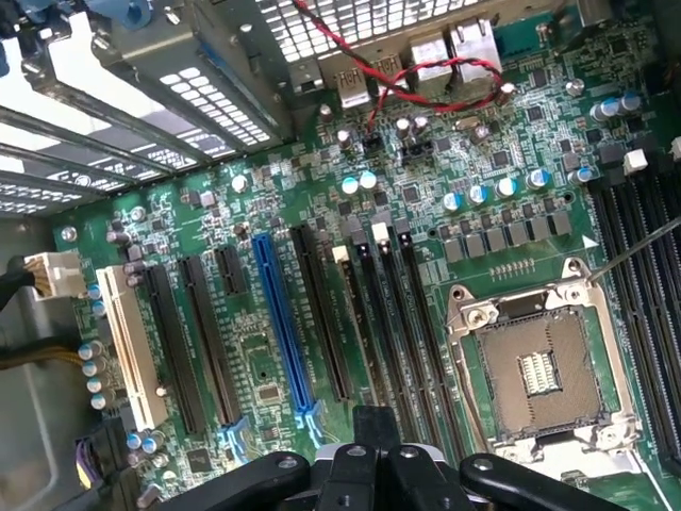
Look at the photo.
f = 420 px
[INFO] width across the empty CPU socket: 5 centimeters
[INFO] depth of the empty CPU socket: 21 centimeters
